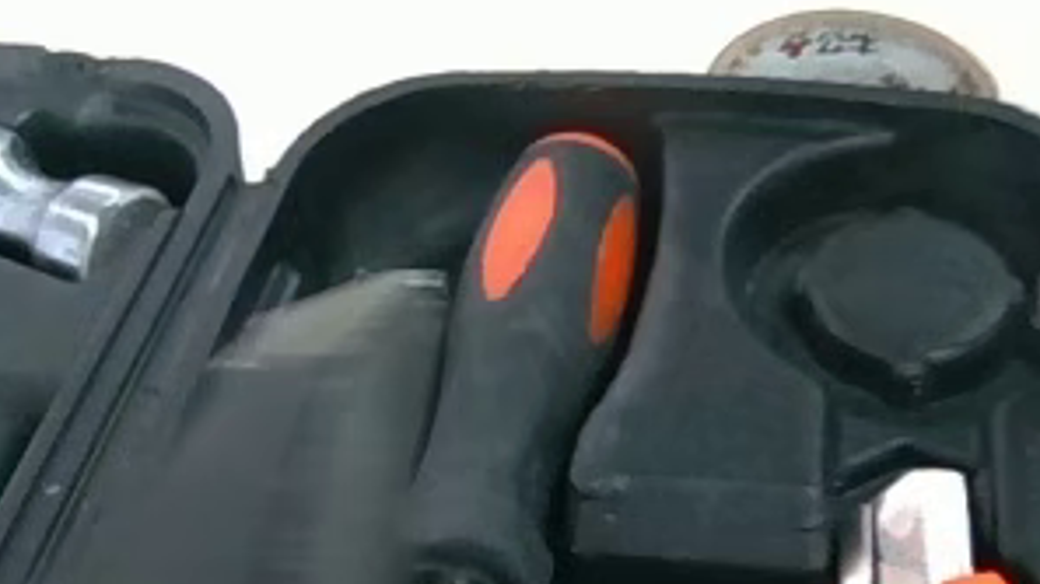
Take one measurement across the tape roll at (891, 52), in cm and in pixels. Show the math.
Actual size ≈ 4.9 cm
Edge pixels: (736, 38), (977, 60)
Size in pixels = √((977 − 736)² + (60 − 38)²) = 242 px
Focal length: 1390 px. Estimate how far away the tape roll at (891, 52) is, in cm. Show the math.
Depth = focal length × actual size / size in pixels = 1390 × 4.9 / 242 = 28.1 cm
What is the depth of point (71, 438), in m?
0.193
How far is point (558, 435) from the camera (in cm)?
19.8
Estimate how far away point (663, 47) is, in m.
0.289
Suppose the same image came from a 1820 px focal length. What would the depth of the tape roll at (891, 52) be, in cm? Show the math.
Depth = focal length × actual size / size in pixels = 1820 × 4.9 / 242 = 36.9 cm
